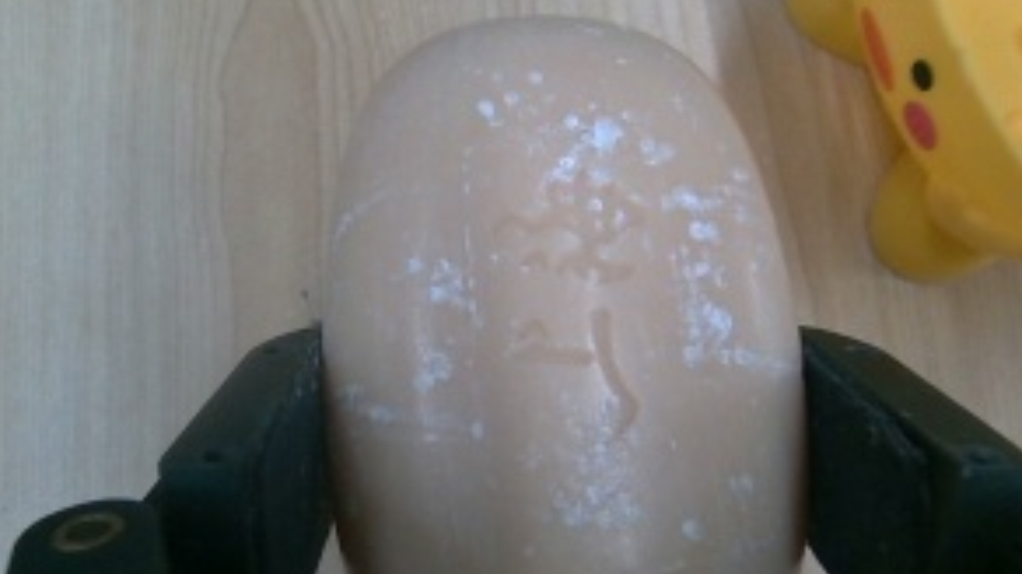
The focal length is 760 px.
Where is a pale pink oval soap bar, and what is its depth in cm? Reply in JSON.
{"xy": [565, 404], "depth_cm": 7.3}
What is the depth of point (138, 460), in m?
0.164
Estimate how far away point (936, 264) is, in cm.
16.7
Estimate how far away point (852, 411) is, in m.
0.078
